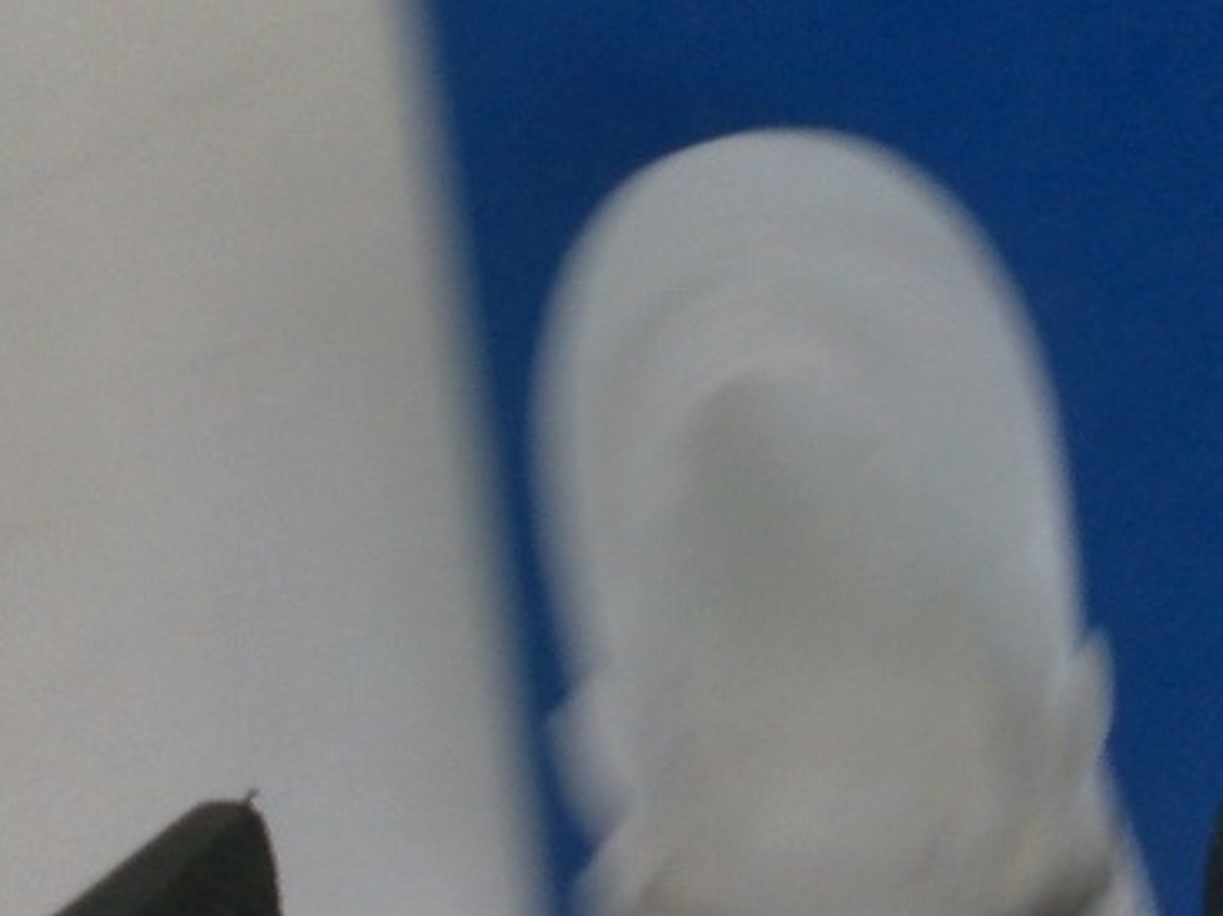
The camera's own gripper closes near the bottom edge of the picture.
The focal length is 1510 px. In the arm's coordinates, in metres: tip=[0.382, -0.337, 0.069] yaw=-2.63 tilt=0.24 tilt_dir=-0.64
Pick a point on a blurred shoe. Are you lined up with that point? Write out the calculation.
Blurred shoe: pixel (827, 603)
Going straight down, the gripper lands at: (776, 751)
Gap right in the image ≈ 0.005 m
Gap up in the image ≈ 0.015 m
Image right, in the arm's axes = (cos(yaw), sin(yaw)) = (cos(-2.63), sin(-2.63)) = (-0.872, -0.490)
Image up, in the arm's axes = (-sin(yaw), cos(yaw)) = (0.490, -0.872)
Move = gap right × image right + gap up × image up = 0.005 × (-0.872, -0.490) + 0.015 × (0.490, -0.872) = (0.003, -0.016) m
New position = tip + move = (0.382, -0.337) + (0.003, -0.016) = (0.385, -0.353) m
Length of the move = √(0.003² + (-0.016)²) = 0.016 m
Lined up (within 0.02 m)? 0.016 < 0.02, so yes
